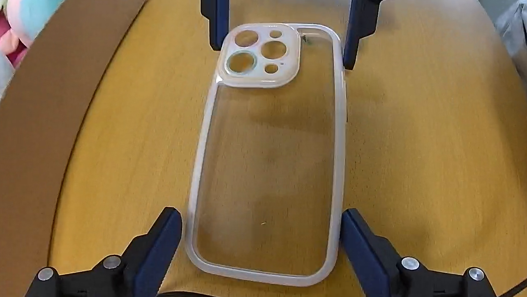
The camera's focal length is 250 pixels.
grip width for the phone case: 0.087 m
